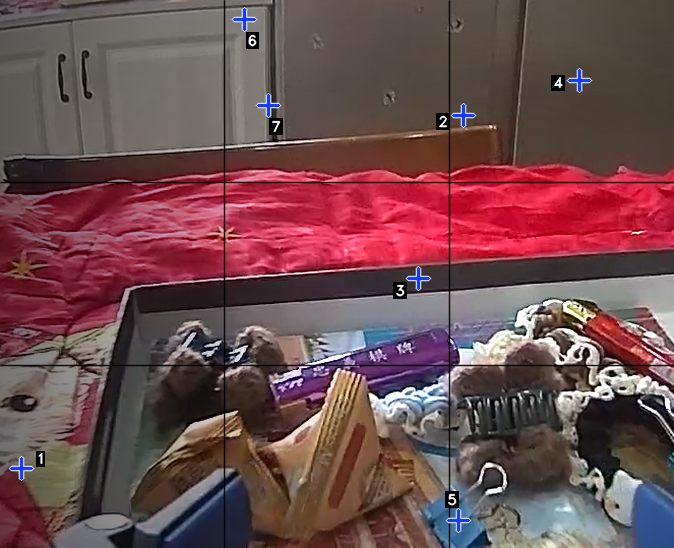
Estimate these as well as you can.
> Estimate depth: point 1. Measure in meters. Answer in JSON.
{"estimate_m": 0.30}
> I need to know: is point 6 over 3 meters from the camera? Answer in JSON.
{"estimate": false}
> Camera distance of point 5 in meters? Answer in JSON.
{"estimate_m": 0.26}
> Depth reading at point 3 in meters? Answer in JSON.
{"estimate_m": 0.38}
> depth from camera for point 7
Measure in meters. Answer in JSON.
{"estimate_m": 1.72}
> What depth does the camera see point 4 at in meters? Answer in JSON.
{"estimate_m": 1.39}
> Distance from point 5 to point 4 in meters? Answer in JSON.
{"estimate_m": 1.30}
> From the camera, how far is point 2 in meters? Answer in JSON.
{"estimate_m": 1.41}
